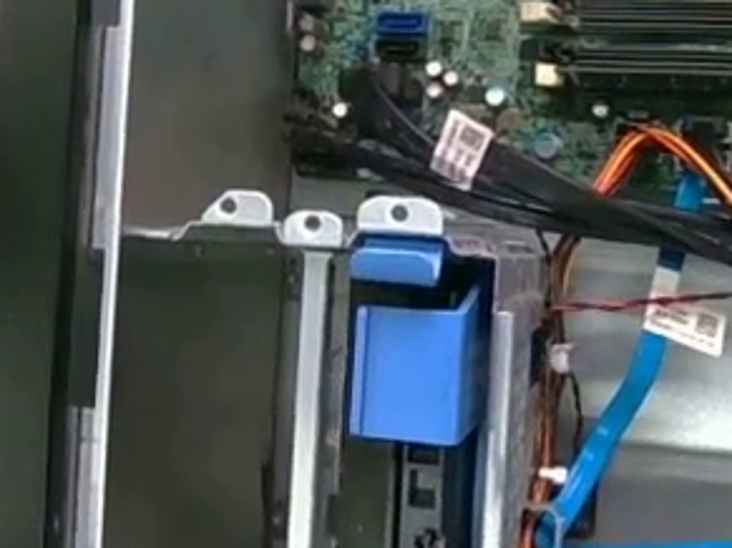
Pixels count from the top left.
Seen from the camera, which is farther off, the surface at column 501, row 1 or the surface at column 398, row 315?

The surface at column 501, row 1

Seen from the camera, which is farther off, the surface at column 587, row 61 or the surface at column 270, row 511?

The surface at column 270, row 511

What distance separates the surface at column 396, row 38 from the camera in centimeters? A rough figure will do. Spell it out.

Thirty-four centimetres

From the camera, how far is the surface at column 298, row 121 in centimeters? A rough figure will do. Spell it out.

Thirty-three centimetres

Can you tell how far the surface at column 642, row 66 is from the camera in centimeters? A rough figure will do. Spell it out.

Thirty-one centimetres

